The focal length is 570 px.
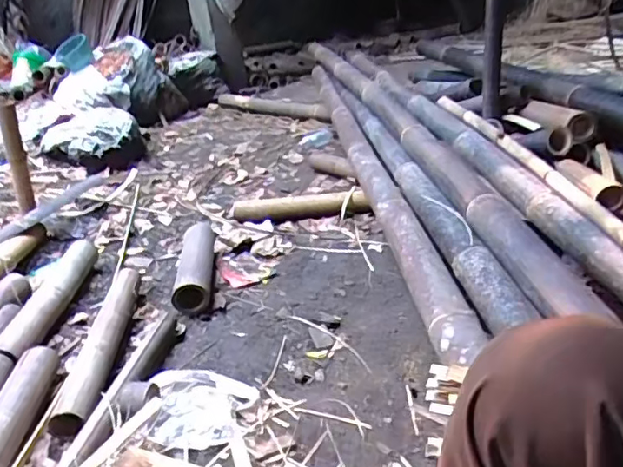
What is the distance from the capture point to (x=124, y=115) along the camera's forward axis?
2319 mm

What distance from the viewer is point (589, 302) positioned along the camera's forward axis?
963 millimetres

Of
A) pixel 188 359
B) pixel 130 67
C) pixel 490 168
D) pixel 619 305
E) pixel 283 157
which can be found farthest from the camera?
pixel 130 67

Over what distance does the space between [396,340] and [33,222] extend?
112.8 cm

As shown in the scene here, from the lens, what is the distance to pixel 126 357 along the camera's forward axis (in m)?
1.180

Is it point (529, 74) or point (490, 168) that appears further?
point (529, 74)

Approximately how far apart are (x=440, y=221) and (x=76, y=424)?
836 mm

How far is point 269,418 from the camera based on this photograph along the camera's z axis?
985 mm

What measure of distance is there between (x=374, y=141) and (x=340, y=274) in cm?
64.0

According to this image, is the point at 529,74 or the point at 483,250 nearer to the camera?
the point at 483,250

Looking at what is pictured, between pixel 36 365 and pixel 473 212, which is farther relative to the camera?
pixel 473 212

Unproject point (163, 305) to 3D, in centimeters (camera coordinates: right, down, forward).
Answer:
(-34.6, 17.0, 132.0)

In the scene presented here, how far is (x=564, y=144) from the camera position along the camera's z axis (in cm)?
144.1

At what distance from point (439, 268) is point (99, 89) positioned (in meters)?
2.033

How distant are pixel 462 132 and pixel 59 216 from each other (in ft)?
4.196

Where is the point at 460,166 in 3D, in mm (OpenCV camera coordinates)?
(379, -172, 1455)

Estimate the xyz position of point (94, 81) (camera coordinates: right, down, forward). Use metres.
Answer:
(-0.984, -0.691, 2.546)

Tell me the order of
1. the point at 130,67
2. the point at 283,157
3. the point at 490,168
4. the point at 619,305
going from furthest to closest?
the point at 130,67 → the point at 283,157 → the point at 490,168 → the point at 619,305

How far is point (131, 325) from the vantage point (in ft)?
4.134

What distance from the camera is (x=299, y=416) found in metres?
0.970

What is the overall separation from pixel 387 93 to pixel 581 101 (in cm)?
68.8

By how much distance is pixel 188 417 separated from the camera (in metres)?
0.984

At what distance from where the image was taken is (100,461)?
0.874 meters
